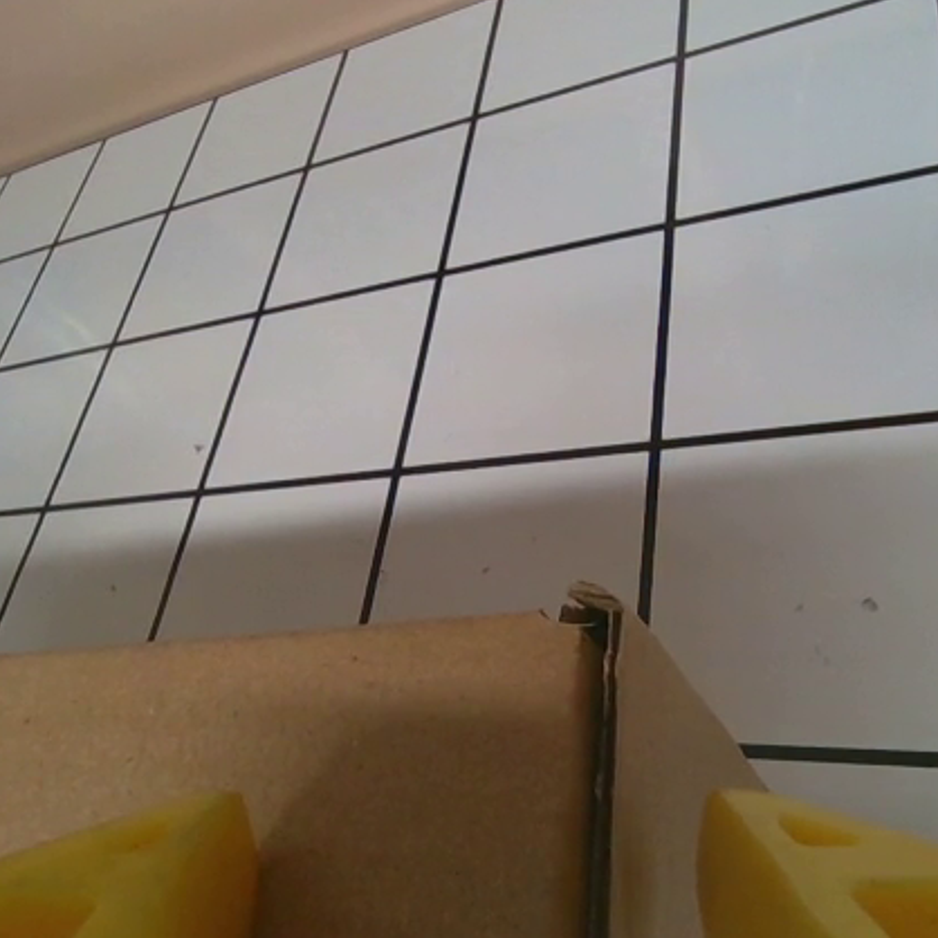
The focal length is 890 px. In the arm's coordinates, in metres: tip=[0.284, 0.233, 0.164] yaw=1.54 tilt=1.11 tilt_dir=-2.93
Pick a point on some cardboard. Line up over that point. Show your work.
Cardboard: pixel (472, 793)
Where the gripper would land: (474, 843)
Gap right in the image ≈ 0.003 m
Gap up in the image ≈ 0.003 m
Image right, in the arm's axes = (cos(yaw), sin(yaw)) = (cos(1.54), sin(1.54)) = (0.031, 1.000)
Image up, in the arm's axes = (-sin(yaw), cos(yaw)) = (-1.000, 0.031)
Move = gap right × image right + gap up × image up = 0.003 × (0.031, 1.000) + 0.003 × (-1.000, 0.031) = (-0.003, 0.003) m
New position = tip + move = (0.284, 0.233) + (-0.003, 0.003) = (0.281, 0.236) m
Distance to move = √((-0.003)² + 0.003²) = 0.004 m
Lined up to begin with (within 0.02 m)? 0.004 < 0.02, so yes
